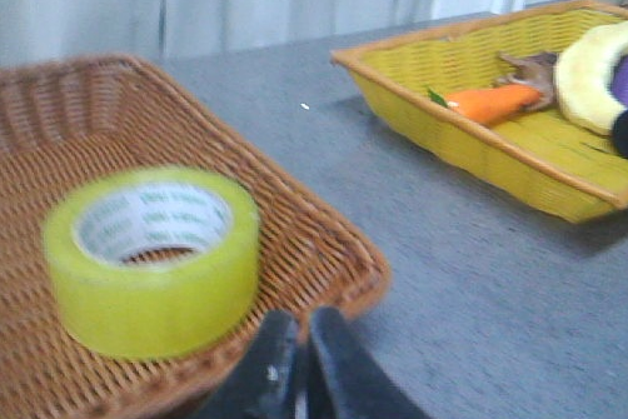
| gripper opening for the tape | 10.1 cm |
| depth at the brown basket located at (5, 398) | 28.7 cm |
| depth to the banana | 59.7 cm |
